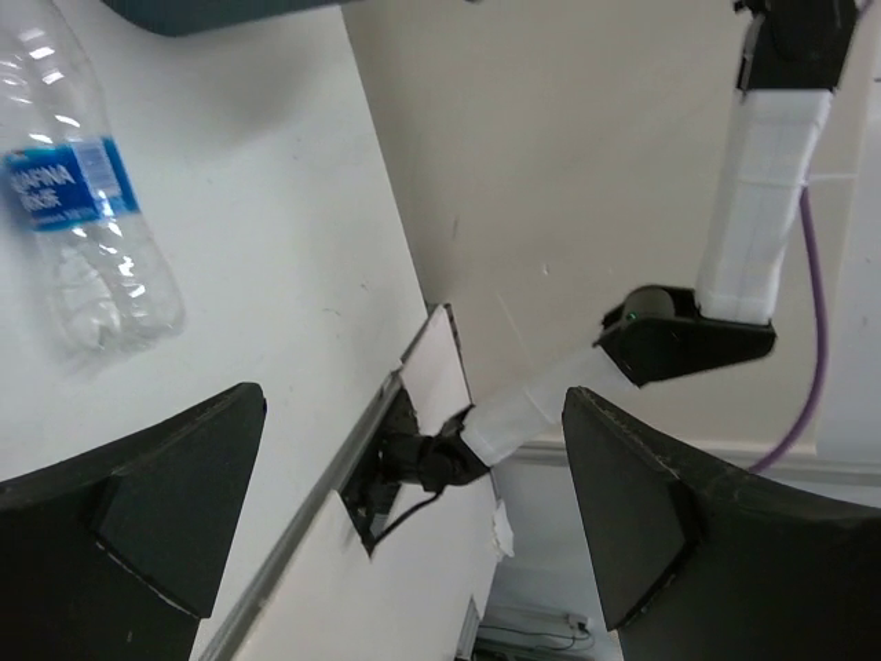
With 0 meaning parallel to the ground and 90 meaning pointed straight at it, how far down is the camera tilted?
22°
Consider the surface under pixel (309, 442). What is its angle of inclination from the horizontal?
0°
